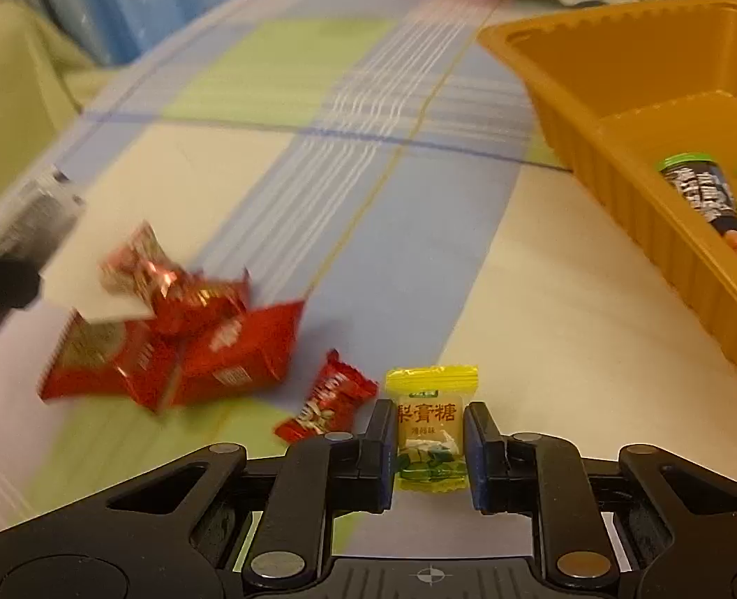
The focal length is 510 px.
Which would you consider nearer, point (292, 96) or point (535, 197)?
point (535, 197)

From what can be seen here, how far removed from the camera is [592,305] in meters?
0.21

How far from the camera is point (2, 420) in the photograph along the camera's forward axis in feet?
0.75

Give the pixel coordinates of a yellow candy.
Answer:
[429, 423]

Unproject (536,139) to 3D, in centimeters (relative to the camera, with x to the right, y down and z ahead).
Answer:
(9.6, -9.3, 28.3)

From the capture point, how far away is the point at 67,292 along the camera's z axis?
28.1 centimetres

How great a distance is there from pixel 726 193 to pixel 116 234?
13.56 inches

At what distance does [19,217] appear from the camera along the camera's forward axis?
17.4cm

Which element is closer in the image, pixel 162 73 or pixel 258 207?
pixel 258 207

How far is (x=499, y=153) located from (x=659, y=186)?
0.14 metres

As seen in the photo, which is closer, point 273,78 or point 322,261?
point 322,261

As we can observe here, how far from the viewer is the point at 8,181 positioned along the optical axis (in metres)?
1.02

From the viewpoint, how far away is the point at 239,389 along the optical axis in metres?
0.20

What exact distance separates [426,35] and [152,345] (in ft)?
1.07

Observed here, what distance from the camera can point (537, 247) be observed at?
23.3cm

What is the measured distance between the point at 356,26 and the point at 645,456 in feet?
1.48

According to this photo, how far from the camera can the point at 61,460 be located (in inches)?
8.22

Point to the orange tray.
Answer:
[578, 84]

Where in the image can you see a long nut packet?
[720,218]

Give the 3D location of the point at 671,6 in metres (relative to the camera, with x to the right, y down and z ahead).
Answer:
(0.182, -0.183, 0.246)
